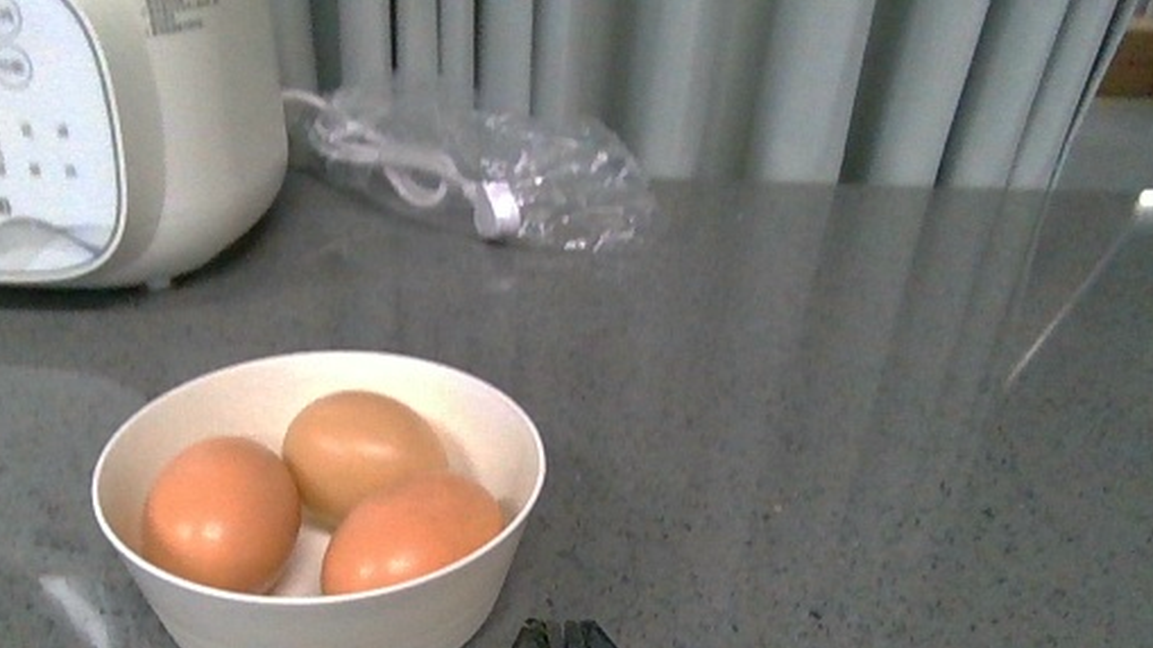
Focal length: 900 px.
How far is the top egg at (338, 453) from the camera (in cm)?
26.5
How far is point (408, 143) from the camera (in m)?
0.597
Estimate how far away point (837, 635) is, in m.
0.255
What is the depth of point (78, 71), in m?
0.360
